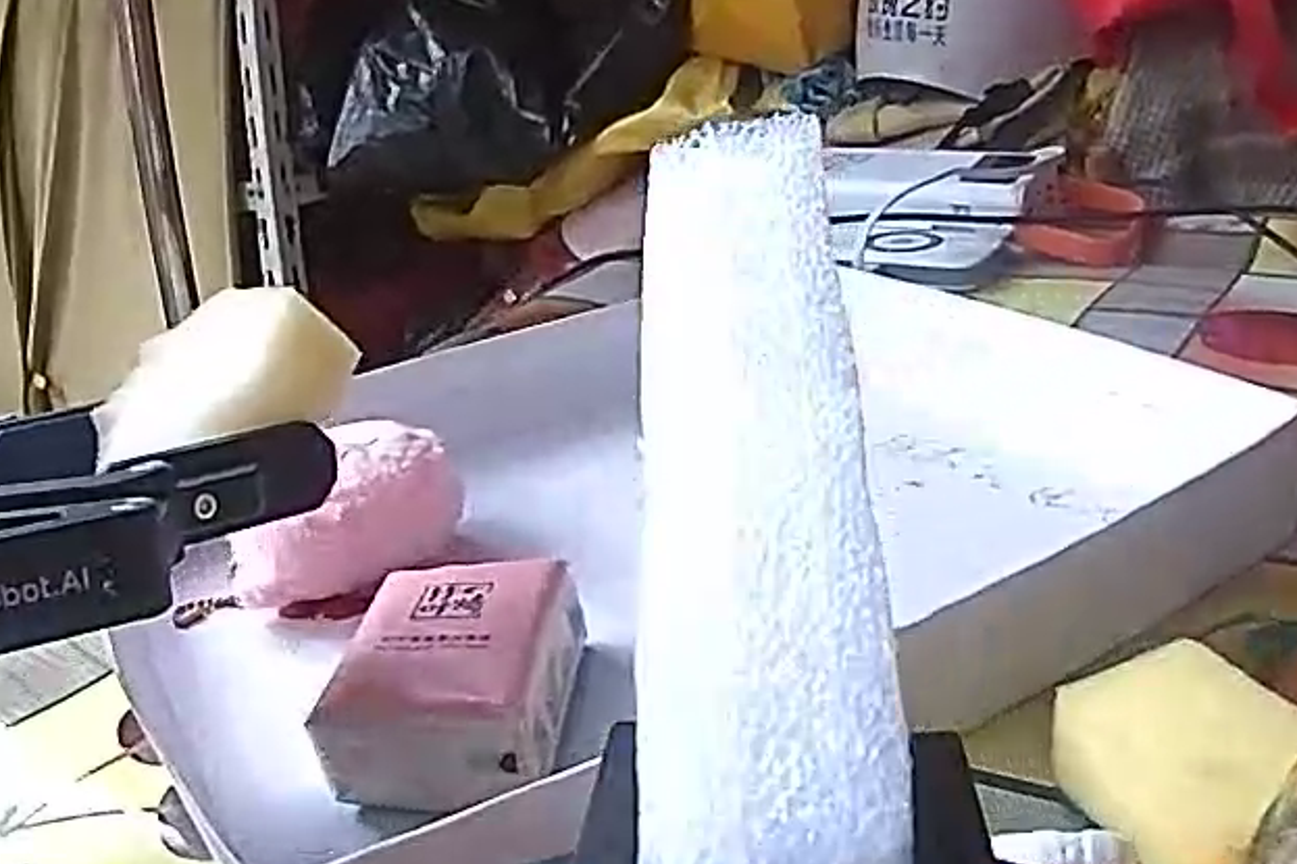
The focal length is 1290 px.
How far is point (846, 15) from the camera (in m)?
1.03
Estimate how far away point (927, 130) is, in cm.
96.1
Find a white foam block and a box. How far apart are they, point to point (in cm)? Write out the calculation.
White foam block: at (771, 708), depth ≈ 9.9 cm
Box: at (1060, 481), depth ≈ 40.4 cm
Difference across the image ≈ 8.9 cm
Depth difference = 40.4 − 9.9 = 30.5 cm
Total distance = √(difference across the image² + depth difference²) = √(8.9² + 30.5²) = 31.8 cm
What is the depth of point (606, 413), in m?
0.49
